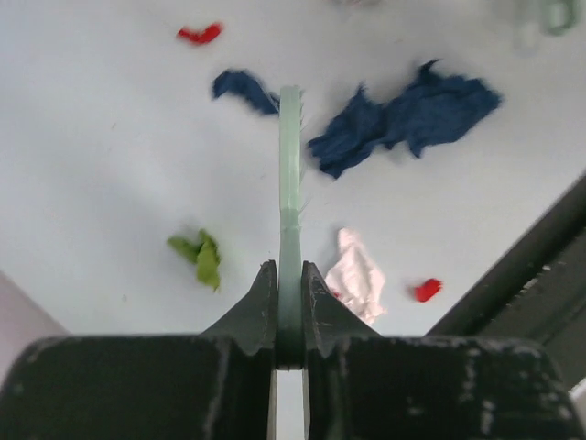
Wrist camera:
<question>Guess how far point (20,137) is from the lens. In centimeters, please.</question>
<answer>Approximately 49.0cm.</answer>
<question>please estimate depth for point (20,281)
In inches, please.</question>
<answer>Approximately 20.5in.</answer>
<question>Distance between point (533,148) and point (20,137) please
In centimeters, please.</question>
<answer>Approximately 65.1cm.</answer>
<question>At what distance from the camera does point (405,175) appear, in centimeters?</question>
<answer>Approximately 41.4cm.</answer>
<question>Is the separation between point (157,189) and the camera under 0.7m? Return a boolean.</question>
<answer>True</answer>
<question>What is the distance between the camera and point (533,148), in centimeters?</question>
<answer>Approximately 38.9cm.</answer>
